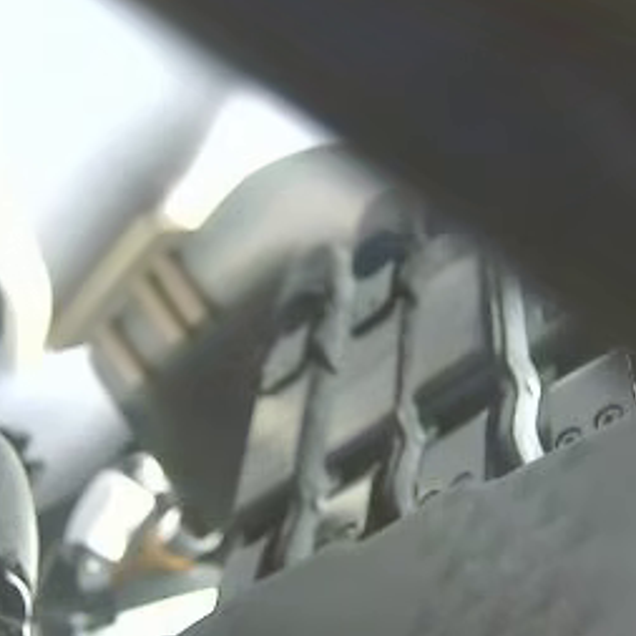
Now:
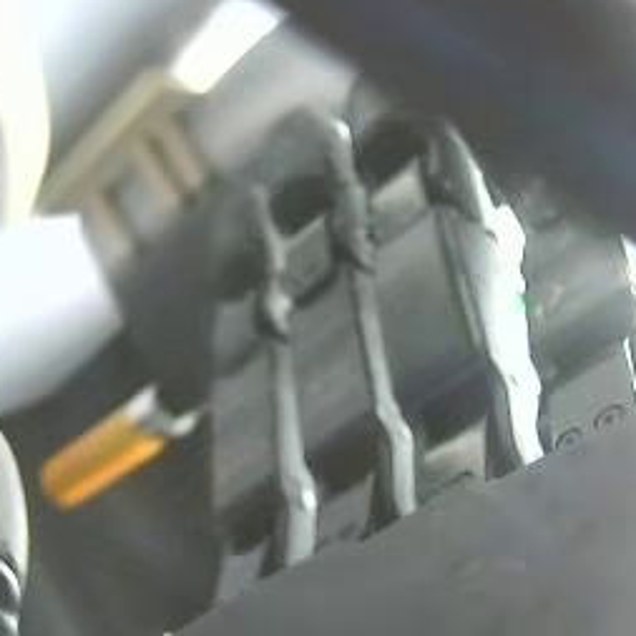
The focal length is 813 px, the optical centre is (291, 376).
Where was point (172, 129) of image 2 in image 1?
[168, 265]
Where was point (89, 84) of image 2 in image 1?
[86, 236]
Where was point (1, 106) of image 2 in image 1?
out of view
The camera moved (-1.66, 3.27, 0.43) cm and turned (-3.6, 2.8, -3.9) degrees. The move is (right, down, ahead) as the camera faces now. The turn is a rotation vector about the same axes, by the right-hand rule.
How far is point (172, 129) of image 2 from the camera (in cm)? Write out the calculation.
In image 1: (168, 265)
Lens distortion: small
Without the rotation = (168, 265) rotated by (3.6, -2.8, 3.9) degrees = (135, 202)
Shift in y = 202 - 129 = 73 px
Pixels from centre = 202 - 376 = -174 px
Depth = (focal length * move down - pixels from centre * move ahead) / shift = (813 * 3.27 - (-174) * 0.43) / 73 = (2658.51 - (-74.82)) / 73 = 2733.33 / 73 = 37.4 cm
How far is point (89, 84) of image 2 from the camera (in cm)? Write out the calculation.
In image 1: (86, 236)
Lens distortion: small
Without the rotation = (86, 236) rotated by (3.6, -2.8, 3.9) degrees = (52, 165)
Shift in y = 165 - 84 = 81 px
Pixels from centre = 165 - 376 = -211 px
Depth = (focal length * move down - pixels from centre * move ahead) / shift = (813 * 3.27 - (-211) * 0.43) / 81 = (2658.51 - (-90.73)) / 81 = 2749.24 / 81 = 33.9 cm
